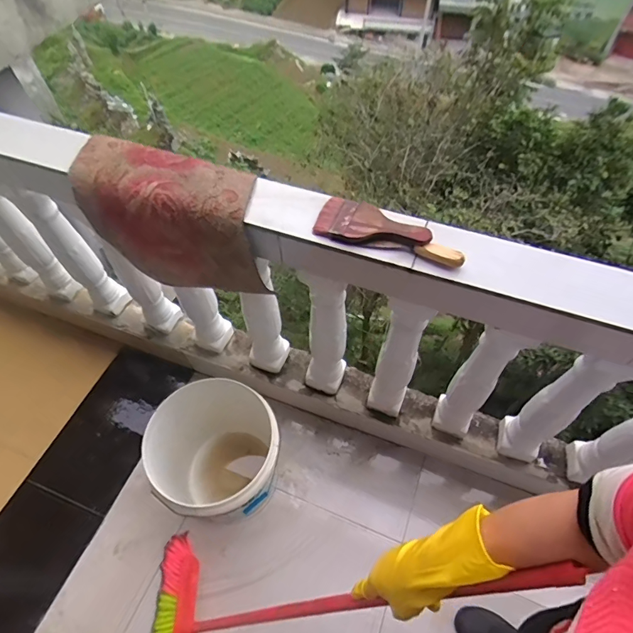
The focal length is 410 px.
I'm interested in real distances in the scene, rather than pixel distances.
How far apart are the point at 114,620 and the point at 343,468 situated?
731 mm

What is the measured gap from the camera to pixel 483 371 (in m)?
0.908

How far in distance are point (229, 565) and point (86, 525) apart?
44.6cm

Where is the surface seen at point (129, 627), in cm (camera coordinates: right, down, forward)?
(-48.4, 80.3, 106.7)

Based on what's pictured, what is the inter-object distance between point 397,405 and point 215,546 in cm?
64.6

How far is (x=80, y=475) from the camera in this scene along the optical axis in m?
1.250

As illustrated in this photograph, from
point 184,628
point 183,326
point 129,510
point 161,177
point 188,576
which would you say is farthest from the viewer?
point 183,326

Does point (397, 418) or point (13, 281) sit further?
point (13, 281)

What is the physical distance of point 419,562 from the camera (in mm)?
473

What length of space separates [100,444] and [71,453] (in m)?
0.079

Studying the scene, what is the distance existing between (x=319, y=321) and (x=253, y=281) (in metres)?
0.229

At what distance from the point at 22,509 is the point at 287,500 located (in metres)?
0.784

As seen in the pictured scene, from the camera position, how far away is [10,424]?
4.671 feet

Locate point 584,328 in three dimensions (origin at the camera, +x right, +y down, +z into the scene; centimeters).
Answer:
(40.8, 1.8, 62.8)

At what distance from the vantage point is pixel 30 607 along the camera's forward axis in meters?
1.105

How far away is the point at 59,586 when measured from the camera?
1.135 metres

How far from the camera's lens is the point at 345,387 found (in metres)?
1.277

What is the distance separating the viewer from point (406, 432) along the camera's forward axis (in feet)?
3.999

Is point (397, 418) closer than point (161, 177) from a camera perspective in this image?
No

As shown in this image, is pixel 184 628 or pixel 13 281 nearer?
pixel 184 628

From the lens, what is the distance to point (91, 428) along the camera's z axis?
1313 millimetres

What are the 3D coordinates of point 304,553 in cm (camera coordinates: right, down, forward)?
(-3.5, 67.7, 118.0)

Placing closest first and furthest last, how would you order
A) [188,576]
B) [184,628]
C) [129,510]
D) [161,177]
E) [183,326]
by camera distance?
1. [161,177]
2. [184,628]
3. [188,576]
4. [129,510]
5. [183,326]
